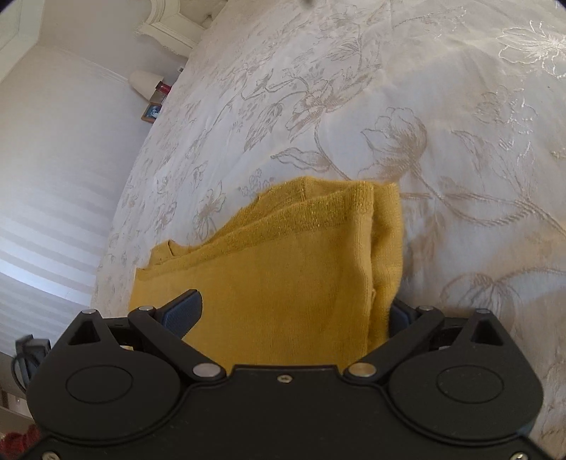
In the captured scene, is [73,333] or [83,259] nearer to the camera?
[73,333]

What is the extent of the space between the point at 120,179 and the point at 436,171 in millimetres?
1811

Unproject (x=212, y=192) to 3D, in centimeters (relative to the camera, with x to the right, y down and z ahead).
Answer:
(-8.1, -4.3, 27.5)

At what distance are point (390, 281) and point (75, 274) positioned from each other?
1664 mm

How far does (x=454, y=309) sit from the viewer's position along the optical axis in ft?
0.288

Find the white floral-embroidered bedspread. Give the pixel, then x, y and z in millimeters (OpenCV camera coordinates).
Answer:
(354, 88), at (48, -102, 163)

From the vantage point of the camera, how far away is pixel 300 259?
146mm

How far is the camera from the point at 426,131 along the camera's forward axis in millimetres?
113

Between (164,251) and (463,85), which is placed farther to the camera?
(164,251)

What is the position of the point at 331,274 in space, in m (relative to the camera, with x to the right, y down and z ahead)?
(0.022, 0.021, 0.127)

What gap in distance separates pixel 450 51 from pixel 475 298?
0.460ft

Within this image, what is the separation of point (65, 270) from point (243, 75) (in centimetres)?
148.8

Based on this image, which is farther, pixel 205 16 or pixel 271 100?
pixel 205 16

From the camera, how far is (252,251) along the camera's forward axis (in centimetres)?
18.1

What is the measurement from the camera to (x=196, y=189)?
32.2 cm

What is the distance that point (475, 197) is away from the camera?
89 mm

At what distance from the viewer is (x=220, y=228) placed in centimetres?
22.5

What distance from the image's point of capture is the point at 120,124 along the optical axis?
1.484 m
